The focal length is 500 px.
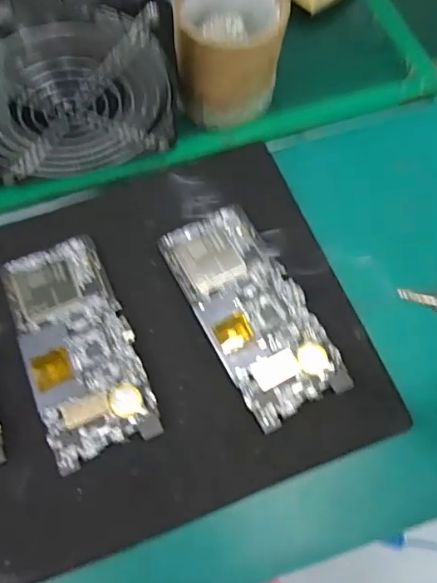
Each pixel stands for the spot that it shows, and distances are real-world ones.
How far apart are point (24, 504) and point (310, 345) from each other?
0.683 feet

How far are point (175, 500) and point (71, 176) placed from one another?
0.828ft

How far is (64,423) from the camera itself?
0.322 meters

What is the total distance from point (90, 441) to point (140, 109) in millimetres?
226

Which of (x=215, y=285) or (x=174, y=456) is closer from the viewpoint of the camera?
(x=174, y=456)

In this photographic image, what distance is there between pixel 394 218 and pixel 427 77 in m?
0.131

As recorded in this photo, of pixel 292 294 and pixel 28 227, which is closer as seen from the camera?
pixel 292 294

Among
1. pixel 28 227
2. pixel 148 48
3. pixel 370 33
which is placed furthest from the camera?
pixel 370 33

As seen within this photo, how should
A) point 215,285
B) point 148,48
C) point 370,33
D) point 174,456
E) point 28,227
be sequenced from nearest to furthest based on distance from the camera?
point 148,48
point 174,456
point 215,285
point 28,227
point 370,33

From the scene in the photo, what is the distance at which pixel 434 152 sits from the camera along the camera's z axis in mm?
421

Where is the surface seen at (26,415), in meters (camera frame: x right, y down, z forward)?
(-0.125, 0.080, 0.321)

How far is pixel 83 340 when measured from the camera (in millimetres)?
345

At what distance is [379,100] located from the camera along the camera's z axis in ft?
1.440

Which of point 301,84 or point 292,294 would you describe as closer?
point 292,294

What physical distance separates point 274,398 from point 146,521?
4.36 inches

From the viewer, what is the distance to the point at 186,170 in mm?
406

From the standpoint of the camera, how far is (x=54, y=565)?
0.963ft

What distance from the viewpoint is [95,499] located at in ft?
1.016

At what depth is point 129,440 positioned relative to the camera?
1.062ft

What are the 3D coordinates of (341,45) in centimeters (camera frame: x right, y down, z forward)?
(11.0, -22.3, 45.5)

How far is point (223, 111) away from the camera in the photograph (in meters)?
0.393

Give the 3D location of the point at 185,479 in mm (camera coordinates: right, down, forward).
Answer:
(-22, 119, 327)

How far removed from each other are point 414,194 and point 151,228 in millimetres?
220
